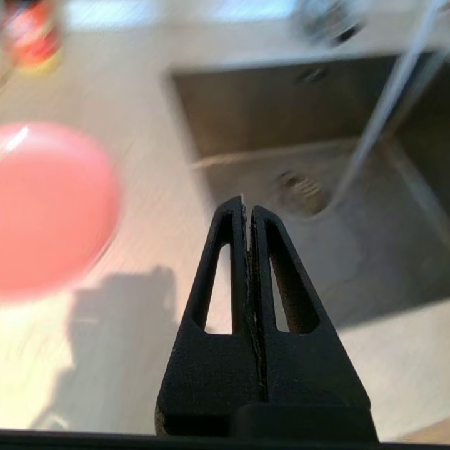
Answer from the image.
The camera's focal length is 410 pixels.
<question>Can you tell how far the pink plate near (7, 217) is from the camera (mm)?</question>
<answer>409mm.</answer>
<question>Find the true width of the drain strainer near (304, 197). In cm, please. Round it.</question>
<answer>9cm.</answer>
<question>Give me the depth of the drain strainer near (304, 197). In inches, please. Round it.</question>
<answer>29in.</answer>
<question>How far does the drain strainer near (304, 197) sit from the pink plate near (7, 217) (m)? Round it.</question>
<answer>0.51m.</answer>
